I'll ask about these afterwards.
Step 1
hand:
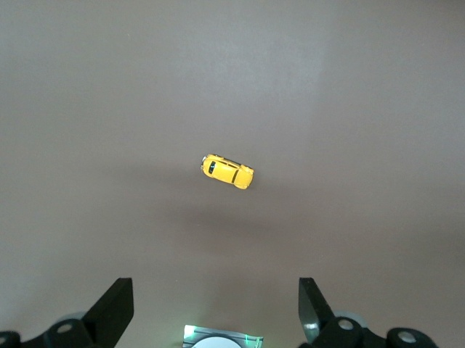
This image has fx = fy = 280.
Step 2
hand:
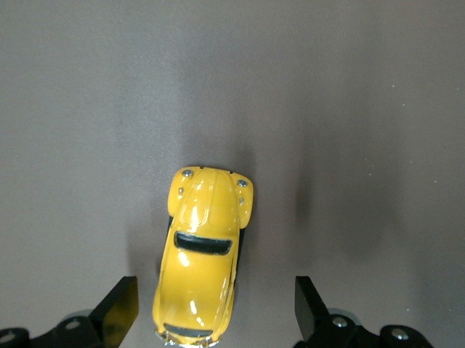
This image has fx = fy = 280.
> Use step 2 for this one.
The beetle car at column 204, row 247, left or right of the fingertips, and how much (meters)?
0.005 to the left
